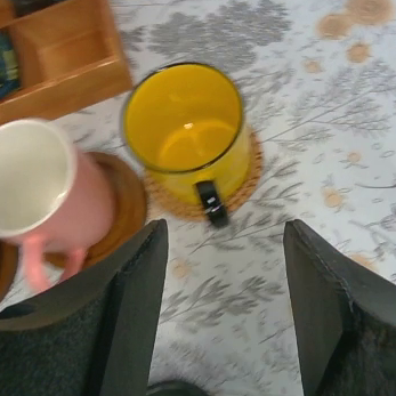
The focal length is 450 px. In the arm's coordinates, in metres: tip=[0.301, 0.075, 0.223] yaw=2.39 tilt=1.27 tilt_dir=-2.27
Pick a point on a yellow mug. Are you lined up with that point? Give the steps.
Yellow mug: pixel (186, 130)
Going straight down, the gripper lands at: (270, 303)
Error right in the picture ~ -0.068 m
Error up in the picture ~ 0.147 m
Picture right, in the arm's axes = (cos(yaw), sin(yaw)) = (cos(2.39), sin(2.39)) = (-0.731, 0.683)
Picture up, in the arm's axes = (-sin(yaw), cos(yaw)) = (-0.683, -0.731)
Move = error right * picture right + error up * picture up = -0.068 * (-0.731, 0.683) + 0.147 * (-0.683, -0.731) = (-0.051, -0.154) m
New position = tip + move = (0.301, 0.075) + (-0.051, -0.154) = (0.250, -0.079) m
Distance to move = sqrt((-0.051)**2 + (-0.154)**2) = 0.162 m
Lined up (within 0.02 m)? 0.162 >= 0.02, so no
